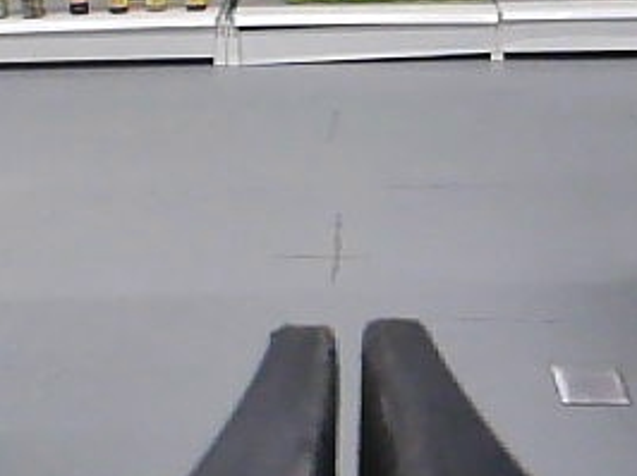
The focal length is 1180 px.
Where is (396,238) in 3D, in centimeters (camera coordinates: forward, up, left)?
(258.1, 0.0, -16.7)

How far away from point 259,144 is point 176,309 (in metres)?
0.971

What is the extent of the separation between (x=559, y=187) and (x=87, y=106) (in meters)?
1.480

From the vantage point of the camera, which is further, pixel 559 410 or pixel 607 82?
pixel 607 82

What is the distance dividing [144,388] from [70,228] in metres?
0.754

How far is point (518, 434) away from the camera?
1.878 metres

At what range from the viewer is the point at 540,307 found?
227.0cm

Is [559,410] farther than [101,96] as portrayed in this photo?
No

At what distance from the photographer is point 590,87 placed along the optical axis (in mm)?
3583

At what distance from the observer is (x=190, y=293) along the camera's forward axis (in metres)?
2.363

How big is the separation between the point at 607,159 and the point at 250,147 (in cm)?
93.3

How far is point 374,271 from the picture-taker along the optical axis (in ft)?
7.981

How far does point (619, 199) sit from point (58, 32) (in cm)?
201.6

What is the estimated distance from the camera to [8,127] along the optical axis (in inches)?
132.76

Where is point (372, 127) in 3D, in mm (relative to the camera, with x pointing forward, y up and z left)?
(3282, 306, -147)

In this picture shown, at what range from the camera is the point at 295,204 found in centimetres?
276.8

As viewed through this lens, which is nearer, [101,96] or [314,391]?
[314,391]

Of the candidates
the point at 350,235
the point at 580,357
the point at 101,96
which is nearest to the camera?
the point at 580,357

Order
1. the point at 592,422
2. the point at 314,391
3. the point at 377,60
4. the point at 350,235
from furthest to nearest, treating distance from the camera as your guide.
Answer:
the point at 377,60, the point at 350,235, the point at 592,422, the point at 314,391

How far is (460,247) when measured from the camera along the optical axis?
2.533 metres

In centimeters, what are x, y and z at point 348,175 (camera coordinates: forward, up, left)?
(293.8, 15.4, -7.2)

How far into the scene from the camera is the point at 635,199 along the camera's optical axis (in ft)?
8.995

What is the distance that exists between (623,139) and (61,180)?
1.463m
